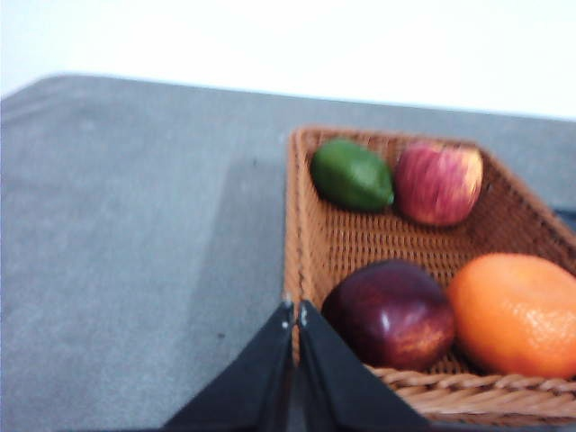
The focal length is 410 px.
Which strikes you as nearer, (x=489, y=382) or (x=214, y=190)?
(x=489, y=382)

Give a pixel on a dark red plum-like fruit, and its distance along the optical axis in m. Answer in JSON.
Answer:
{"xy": [391, 313], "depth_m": 0.196}

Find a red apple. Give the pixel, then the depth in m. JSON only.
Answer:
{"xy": [438, 183], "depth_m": 0.328}

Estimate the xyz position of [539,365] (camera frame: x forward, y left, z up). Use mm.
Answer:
(199, -116, -73)

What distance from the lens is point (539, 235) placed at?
0.976 ft

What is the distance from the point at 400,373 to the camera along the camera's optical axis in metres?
0.17

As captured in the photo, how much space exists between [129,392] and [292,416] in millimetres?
88

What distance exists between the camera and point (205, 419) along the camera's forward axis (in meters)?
0.07

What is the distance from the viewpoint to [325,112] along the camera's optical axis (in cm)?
64.7

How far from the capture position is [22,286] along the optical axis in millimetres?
276

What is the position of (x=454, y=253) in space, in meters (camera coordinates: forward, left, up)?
(0.338, -0.128, -0.031)

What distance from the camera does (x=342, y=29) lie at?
650mm

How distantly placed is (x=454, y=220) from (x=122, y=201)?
29.2 centimetres

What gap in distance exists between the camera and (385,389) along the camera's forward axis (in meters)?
0.08

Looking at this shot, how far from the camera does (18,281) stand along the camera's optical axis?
11.00 inches

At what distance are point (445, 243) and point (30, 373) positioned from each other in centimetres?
30.5

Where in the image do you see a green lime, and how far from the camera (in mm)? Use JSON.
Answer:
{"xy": [351, 175], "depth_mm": 349}

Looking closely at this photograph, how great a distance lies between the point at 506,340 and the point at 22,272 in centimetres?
30.8

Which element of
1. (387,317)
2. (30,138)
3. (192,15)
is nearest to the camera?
(387,317)

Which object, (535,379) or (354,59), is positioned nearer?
(535,379)
